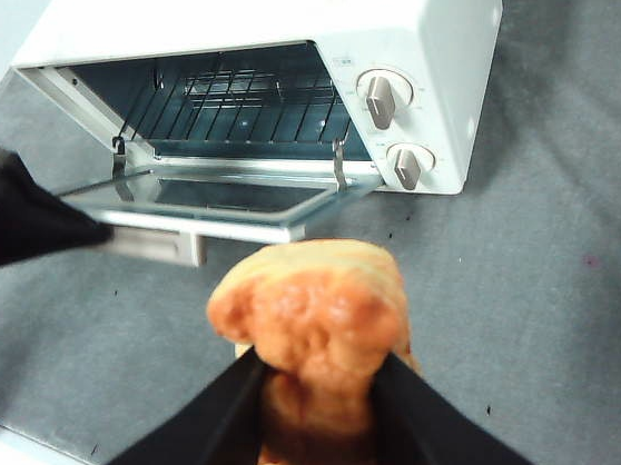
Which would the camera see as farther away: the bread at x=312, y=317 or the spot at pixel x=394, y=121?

the spot at pixel x=394, y=121

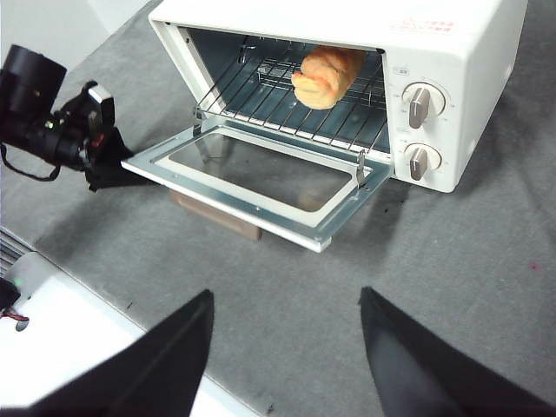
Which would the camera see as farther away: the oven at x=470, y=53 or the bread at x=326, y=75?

the bread

